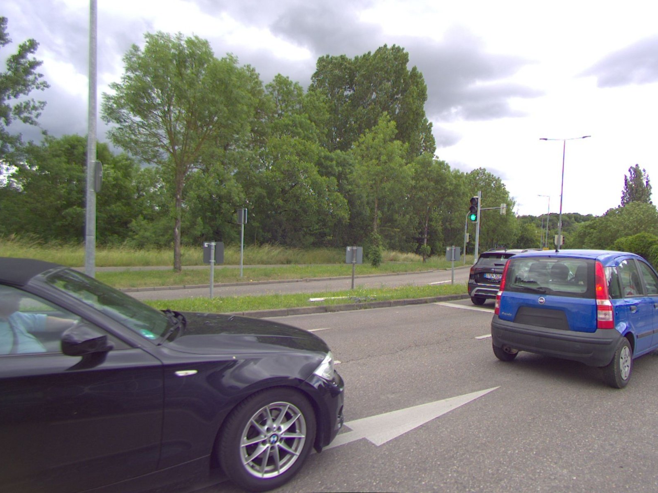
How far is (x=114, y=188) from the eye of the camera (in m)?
36.9

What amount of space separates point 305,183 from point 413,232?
3571 cm

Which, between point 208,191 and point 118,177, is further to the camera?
point 118,177

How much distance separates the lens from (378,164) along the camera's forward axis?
24100 millimetres

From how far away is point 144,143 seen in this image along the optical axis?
735 inches

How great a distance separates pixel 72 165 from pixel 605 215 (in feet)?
239

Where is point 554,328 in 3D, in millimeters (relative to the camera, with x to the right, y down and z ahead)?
(2572, 901, 4430)

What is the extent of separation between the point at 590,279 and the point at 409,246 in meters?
61.5

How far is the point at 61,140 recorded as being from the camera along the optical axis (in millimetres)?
37869

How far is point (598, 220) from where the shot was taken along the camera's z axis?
215ft

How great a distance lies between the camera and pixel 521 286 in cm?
481

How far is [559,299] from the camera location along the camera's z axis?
4.43m

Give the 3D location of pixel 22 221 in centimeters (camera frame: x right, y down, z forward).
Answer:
(-2573, -199, 3601)

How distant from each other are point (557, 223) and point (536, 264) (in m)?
35.0

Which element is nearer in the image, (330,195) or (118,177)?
(330,195)

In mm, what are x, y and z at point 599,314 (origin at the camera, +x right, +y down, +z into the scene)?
(2896, 704, 4135)

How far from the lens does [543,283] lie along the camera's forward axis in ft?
15.3

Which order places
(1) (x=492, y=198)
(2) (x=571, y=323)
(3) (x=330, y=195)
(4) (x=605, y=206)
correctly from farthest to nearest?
(4) (x=605, y=206)
(1) (x=492, y=198)
(3) (x=330, y=195)
(2) (x=571, y=323)

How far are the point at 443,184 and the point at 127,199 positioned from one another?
34.0 meters

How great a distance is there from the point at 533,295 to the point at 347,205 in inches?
1234

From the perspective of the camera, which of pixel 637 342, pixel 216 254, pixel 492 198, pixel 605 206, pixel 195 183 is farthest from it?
pixel 605 206

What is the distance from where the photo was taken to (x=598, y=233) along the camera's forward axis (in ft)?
222

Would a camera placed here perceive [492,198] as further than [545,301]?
Yes
